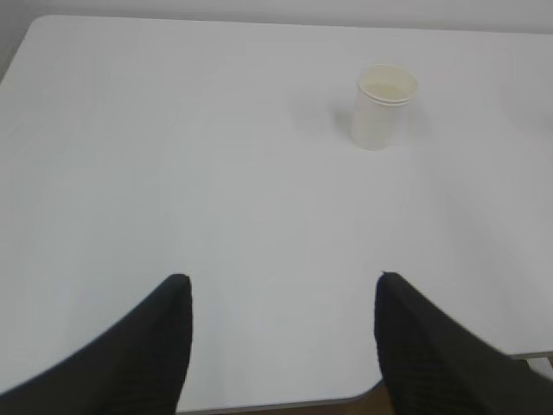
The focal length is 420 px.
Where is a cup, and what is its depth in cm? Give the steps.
Location: (386, 86)
Opposite edges: (356, 142), (397, 67)
Size in the image = sqrt((397 - 356)^2 + (142 - 67)^2) = 85 px
Real size: about 10.2 cm
Depth = focal length * real size / size in the image = 420 * 10.2 / 85 = 50.4 cm
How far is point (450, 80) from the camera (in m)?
0.65
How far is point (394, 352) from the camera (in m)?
0.10
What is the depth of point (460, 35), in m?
0.73
